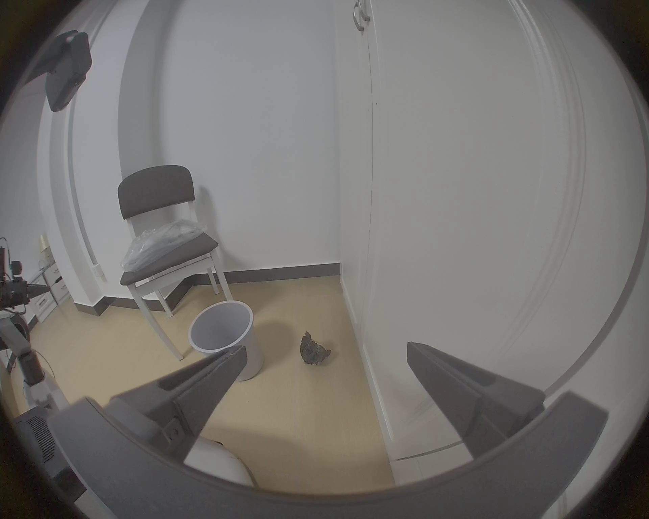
Would the point at (229, 130) be more than 44 centimeters from the camera in this shot? (Y/N) Answer: Y.
If I'm looking through this camera, how far away is the point at (214, 211)? Answer: The depth is 89.2 centimeters.
Compare the depth of the point at (426, 315) and the point at (368, 272). Which is farther? Answer: That would be the point at (368, 272).
how far away is the point at (257, 237) from the camera in this shot Answer: I'd estimate 99.9 centimeters.
Depth estimate for the point at (335, 117), please. Answer: It's 74.1 centimeters away.
Estimate how far from the lens the point at (372, 180) is. Answer: It's about 35.4 centimeters away.
